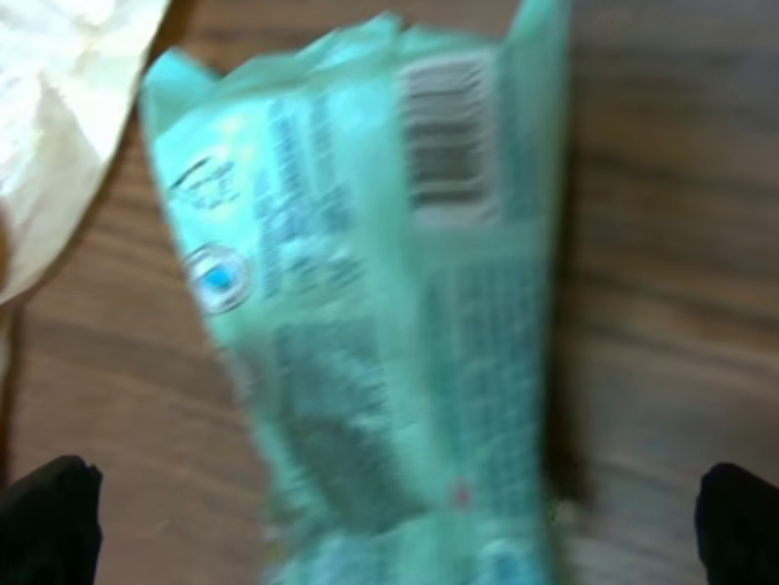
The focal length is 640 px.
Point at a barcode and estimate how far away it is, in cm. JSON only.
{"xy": [448, 83], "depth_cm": 10.0}
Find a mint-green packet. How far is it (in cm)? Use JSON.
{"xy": [356, 161], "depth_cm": 10.6}
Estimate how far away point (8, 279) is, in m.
0.149
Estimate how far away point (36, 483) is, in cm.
8.2
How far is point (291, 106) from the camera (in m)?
0.107
